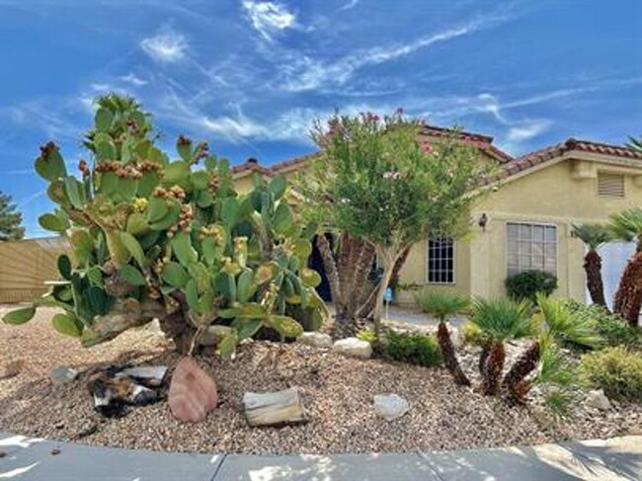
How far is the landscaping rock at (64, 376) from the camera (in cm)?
777.0
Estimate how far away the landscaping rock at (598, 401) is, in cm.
734.4
